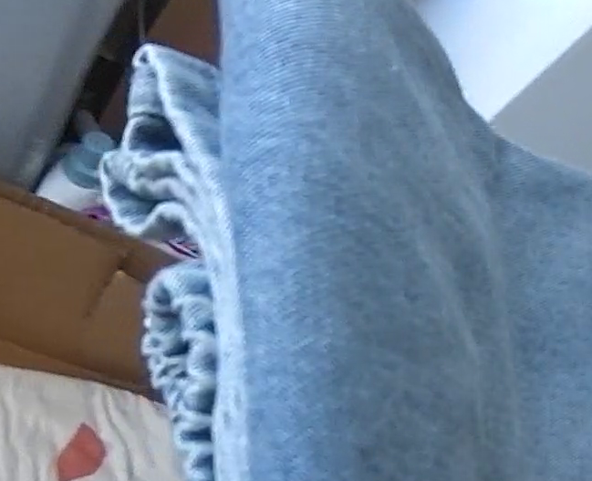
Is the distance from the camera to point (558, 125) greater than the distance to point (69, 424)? No.
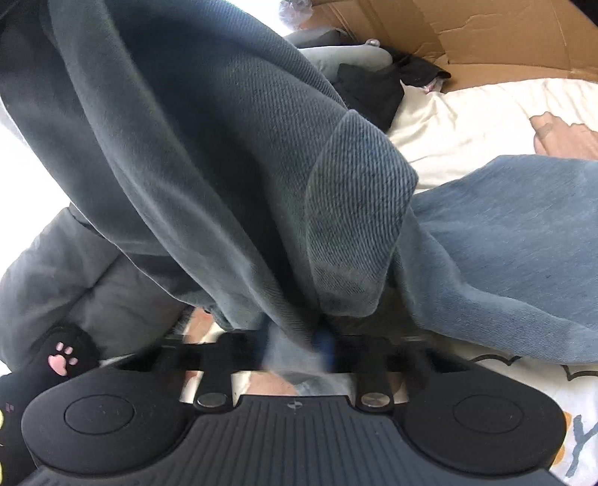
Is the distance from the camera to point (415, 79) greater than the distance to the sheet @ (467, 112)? Yes.
